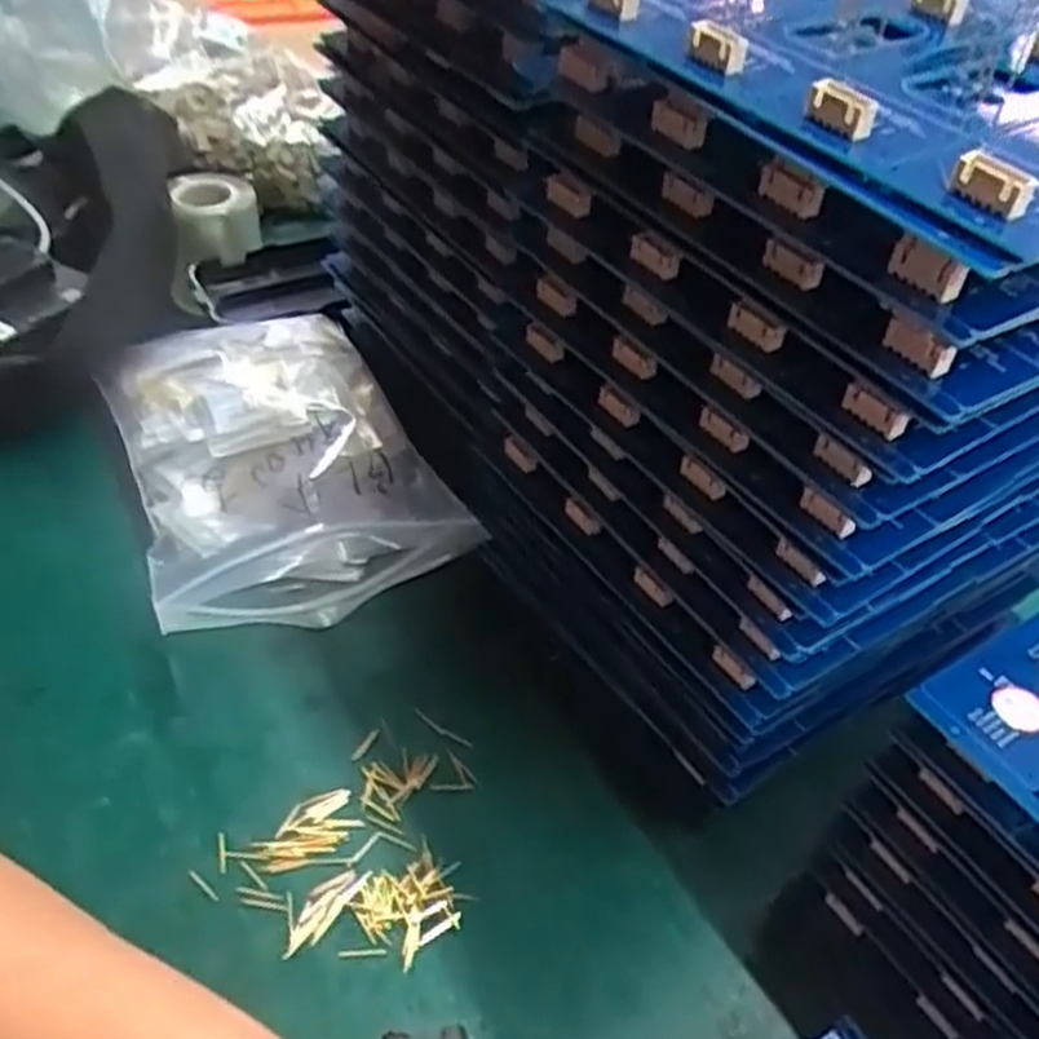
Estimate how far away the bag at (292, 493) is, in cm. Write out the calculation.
Edges: (153, 604), (483, 527)
True span ≈ 16.7 cm
Apparent span = √((483 - 153)² + (604 - 527)²) = 339 px
Focal length ≈ 1000 px
Distance from the camera = focal length · true span / apparent span = 1000 · 16.7 / 339 = 49.3 cm
